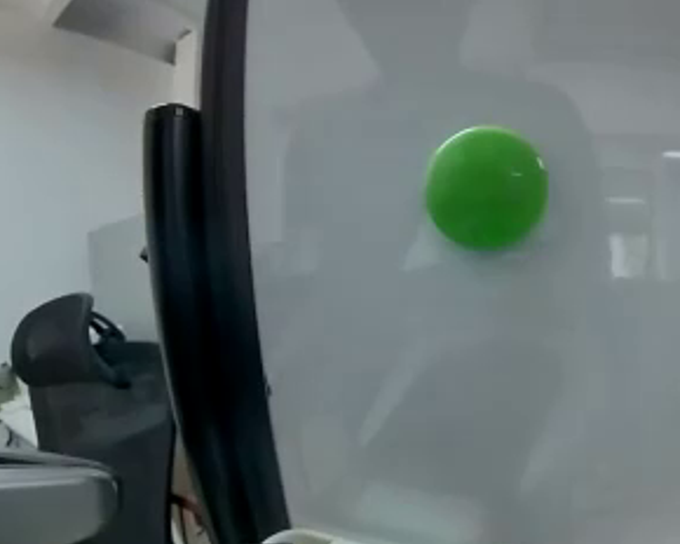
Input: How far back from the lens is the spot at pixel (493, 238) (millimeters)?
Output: 95 mm
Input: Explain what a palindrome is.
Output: A palindrome is a word or phrase that reads the same forwards and backwards, such as "level".
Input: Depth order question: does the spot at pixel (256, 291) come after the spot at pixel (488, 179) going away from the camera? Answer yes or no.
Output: yes
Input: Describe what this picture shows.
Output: A round green magnet sits on a glossy whiteboard with a dark frame, with faint reflections on its surface and a dark mesh office chair in the background to the left.
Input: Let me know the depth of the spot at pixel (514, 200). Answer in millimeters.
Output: 92 mm
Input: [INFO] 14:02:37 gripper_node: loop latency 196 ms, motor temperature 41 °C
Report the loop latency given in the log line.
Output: The loop latency is 196 ms.
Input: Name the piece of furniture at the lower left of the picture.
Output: A dark mesh office chair
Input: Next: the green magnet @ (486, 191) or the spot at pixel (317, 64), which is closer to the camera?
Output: the green magnet @ (486, 191)
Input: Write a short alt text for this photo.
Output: A round green disc on a shiny, pale board in an office.
